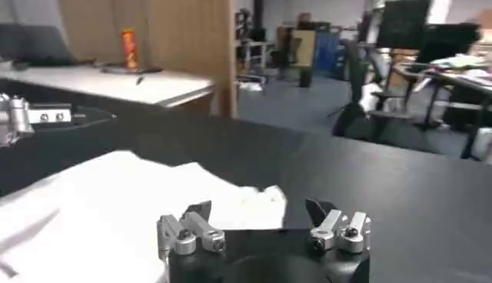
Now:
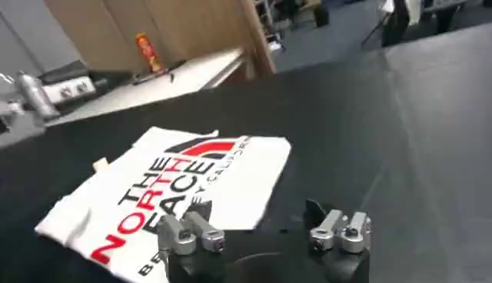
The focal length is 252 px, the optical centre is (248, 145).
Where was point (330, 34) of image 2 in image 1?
[305, 96]
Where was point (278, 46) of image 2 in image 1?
[259, 89]
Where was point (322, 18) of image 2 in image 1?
[305, 80]
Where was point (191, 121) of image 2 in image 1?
[127, 128]
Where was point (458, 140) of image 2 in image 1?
[295, 218]
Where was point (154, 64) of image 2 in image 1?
[130, 61]
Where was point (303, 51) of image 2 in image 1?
[278, 102]
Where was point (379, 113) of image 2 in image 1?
[265, 179]
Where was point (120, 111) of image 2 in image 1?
[71, 92]
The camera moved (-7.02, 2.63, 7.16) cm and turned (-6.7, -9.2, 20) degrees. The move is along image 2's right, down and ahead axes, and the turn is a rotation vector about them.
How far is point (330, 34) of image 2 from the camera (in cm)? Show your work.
Match in image 1: (305, 96)
Lens distortion: small
Without the rotation = (305, 96) rotated by (6.7, 9.2, -20) degrees = (324, 37)
Disparity in x = 324 - 330 = -6 px, too small to triangulate
Depth by eye ≈ 416.9 cm
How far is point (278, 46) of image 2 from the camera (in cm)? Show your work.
Match in image 1: (259, 89)
Lens distortion: small
Without the rotation = (259, 89) rotated by (6.7, 9.2, -20) degrees = (274, 49)
Disparity in x = 274 - 278 = -4 px, too small to triangulate
Depth by eye ≈ 439.1 cm
